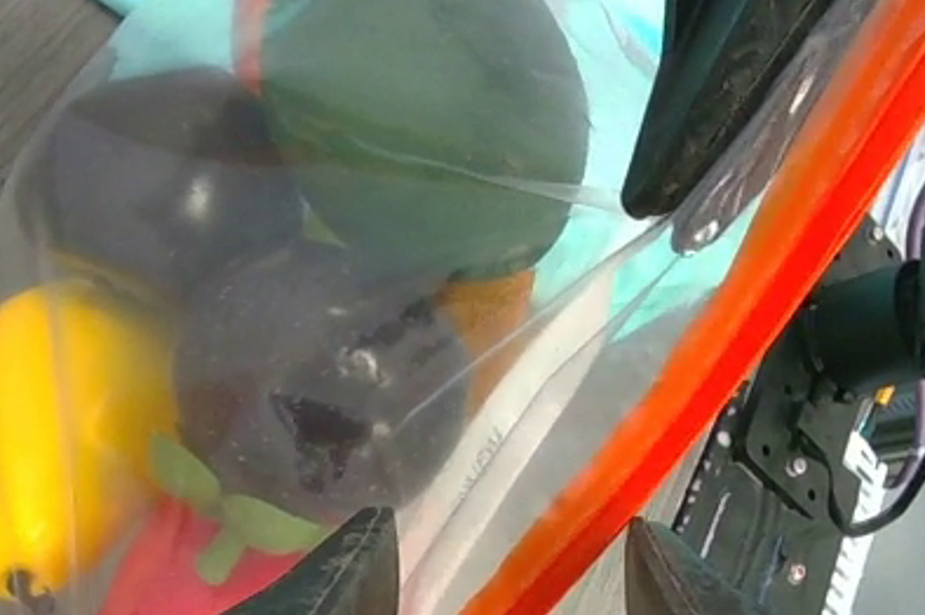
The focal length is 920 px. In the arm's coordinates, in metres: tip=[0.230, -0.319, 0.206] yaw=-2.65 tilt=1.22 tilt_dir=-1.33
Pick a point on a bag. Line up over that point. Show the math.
Bag: pixel (163, 350)
Where the gripper would land: (508, 531)
Gap right in the picture ≈ -0.041 m
Gap up in the picture ≈ 0.045 m
Picture right, in the arm's axes = (cos(yaw), sin(yaw)) = (cos(-2.65), sin(-2.65)) = (-0.882, -0.472)
Picture up, in the arm's axes = (-sin(yaw), cos(yaw)) = (0.472, -0.882)
Move = gap right * picture right + gap up * picture up = -0.041 * (-0.882, -0.472) + 0.045 * (0.472, -0.882) = (0.057, -0.020) m
New position = tip + move = (0.230, -0.319) + (0.057, -0.020) = (0.287, -0.339) m
Length of the move = sqrt(0.057^2 + (-0.020)^2) = 0.060 m
Lined up before moving (within 0.02 m)? 0.060 >= 0.02, so no
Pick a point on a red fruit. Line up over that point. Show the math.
Red fruit: pixel (158, 599)
Where the gripper would land: (508, 531)
Gap right in the picture ≈ -0.035 m
Gap up in the picture ≈ -0.008 m
Picture right, in the arm's axes = (cos(yaw), sin(yaw)) = (cos(-2.65), sin(-2.65)) = (-0.882, -0.472)
Picture up, in the arm's axes = (-sin(yaw), cos(yaw)) = (0.472, -0.882)
Move = gap right * picture right + gap up * picture up = -0.035 * (-0.882, -0.472) + (-0.008) * (0.472, -0.882) = (0.027, 0.024) m
New position = tip + move = (0.230, -0.319) + (0.027, 0.024) = (0.257, -0.295) m
Length of the move = sqrt(0.027^2 + 0.024^2) = 0.036 m
Lined up before moving (within 0.02 m)? 0.036 >= 0.02, so no
